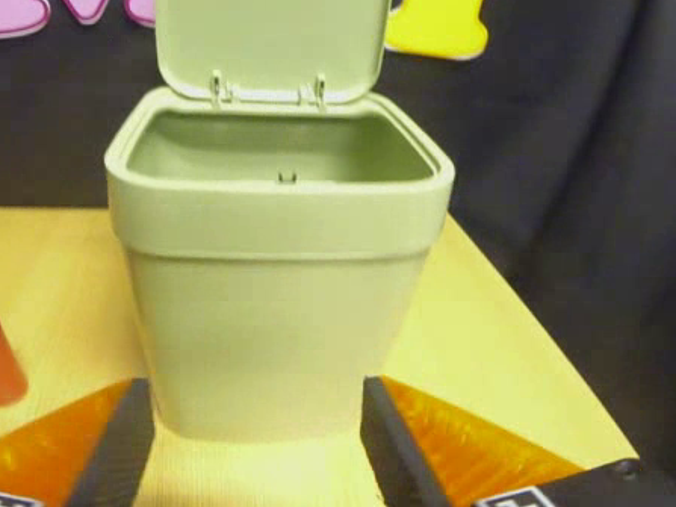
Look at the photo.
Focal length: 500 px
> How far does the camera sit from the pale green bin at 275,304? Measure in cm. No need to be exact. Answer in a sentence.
Looking through the camera, the pale green bin at 275,304 is about 29 centimeters away.
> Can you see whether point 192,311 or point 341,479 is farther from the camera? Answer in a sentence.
Comparing point 192,311 with point 341,479, the object at greater depth is point 341,479.
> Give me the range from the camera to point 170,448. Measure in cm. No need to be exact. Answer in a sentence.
From where the picture was taken, point 170,448 is about 38 centimeters away.
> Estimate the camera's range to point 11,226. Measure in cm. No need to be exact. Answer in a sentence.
Point 11,226 has a depth from the camera of 61 centimeters.
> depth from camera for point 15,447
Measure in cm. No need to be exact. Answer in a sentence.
From the viewpoint of this photo, point 15,447 is 9 centimeters away.
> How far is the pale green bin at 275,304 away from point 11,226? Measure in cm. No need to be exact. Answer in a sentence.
distance from the pale green bin at 275,304 to point 11,226 is roughly 55 centimeters
